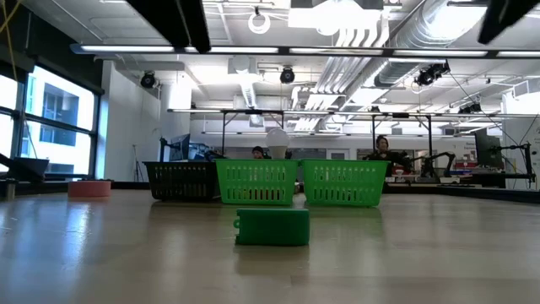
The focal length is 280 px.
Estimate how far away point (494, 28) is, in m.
0.278
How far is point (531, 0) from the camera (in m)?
0.228
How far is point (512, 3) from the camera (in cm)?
23.4
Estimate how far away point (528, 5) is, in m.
0.230
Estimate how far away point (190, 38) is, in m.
0.178
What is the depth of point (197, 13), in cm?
23.0
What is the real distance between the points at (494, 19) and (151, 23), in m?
0.323
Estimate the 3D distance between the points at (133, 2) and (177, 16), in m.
0.025
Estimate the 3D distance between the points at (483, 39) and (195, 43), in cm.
28.6
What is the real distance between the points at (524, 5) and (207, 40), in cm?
26.8
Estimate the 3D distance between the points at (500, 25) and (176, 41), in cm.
31.3
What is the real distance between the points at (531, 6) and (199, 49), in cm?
28.1
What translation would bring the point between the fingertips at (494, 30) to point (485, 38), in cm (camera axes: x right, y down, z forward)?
0.6, -0.1, 1.9
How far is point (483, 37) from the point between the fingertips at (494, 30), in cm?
2.0
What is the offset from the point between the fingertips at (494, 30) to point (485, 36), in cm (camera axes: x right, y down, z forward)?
0.6, -0.2, 1.9
